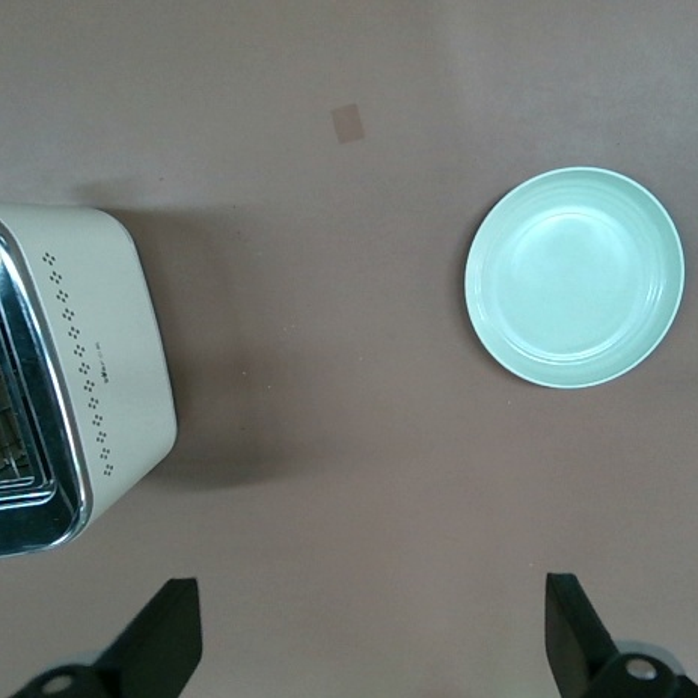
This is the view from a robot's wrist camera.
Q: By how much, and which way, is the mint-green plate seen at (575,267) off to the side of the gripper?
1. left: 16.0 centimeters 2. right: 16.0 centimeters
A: 2
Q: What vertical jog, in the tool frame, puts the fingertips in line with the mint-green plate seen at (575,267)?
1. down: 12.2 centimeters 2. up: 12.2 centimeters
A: 2
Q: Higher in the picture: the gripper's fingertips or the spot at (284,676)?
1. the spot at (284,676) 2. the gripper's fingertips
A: 2
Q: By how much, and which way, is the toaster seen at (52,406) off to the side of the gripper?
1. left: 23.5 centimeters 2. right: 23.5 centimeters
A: 1
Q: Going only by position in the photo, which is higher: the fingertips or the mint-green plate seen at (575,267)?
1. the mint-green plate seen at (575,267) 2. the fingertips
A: 1
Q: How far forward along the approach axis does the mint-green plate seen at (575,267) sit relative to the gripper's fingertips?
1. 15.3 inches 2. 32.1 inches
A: 1
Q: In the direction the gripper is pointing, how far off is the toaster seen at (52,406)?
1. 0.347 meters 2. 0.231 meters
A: 2
